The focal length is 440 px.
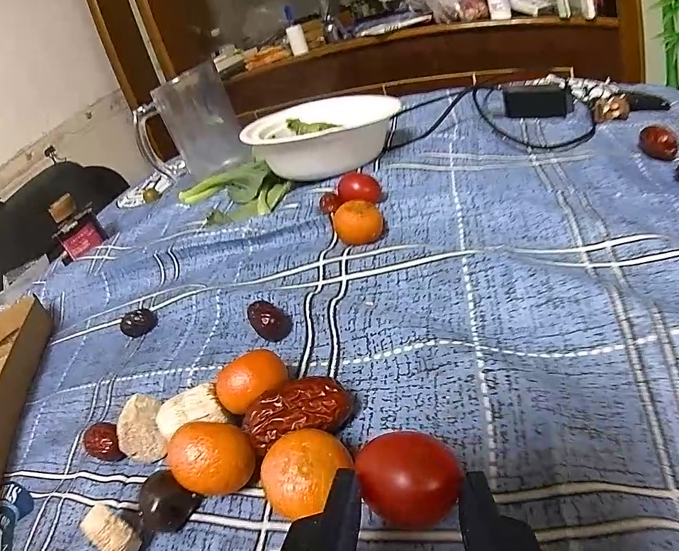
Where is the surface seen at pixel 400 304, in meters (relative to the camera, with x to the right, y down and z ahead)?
(0.031, 0.015, 0.225)

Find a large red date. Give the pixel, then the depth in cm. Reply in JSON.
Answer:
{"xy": [299, 403], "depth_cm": 16.6}

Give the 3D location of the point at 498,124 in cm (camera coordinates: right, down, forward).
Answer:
(15.7, -16.4, 41.4)

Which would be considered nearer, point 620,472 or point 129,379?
point 620,472

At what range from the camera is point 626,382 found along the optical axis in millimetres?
144

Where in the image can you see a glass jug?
[196,115]

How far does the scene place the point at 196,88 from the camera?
1.446 feet

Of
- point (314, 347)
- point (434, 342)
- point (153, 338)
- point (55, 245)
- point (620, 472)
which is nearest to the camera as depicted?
point (620, 472)

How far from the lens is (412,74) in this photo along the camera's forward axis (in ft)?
2.849

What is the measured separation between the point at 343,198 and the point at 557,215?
15.5 centimetres

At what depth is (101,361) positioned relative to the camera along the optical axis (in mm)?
290

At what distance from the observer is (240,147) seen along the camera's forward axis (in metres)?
0.496

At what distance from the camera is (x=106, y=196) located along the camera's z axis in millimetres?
1313

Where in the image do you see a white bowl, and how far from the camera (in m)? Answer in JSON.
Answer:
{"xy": [327, 139], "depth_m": 0.359}

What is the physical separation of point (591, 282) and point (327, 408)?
14.0 centimetres

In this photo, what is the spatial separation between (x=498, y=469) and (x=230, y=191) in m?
0.408

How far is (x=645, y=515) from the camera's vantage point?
0.320 feet

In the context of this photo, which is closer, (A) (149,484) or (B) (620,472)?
(B) (620,472)

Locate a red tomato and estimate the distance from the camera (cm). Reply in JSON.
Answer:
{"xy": [409, 477], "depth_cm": 11.0}

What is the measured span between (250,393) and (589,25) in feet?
2.906

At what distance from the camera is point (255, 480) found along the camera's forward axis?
0.167m
